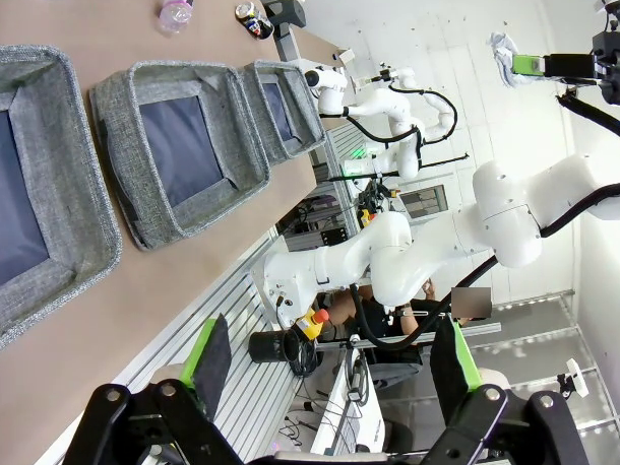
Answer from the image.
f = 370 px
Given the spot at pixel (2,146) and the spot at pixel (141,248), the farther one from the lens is the spot at pixel (141,248).
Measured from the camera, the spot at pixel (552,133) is 3.044 m away.
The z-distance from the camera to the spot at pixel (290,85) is 0.918 m.
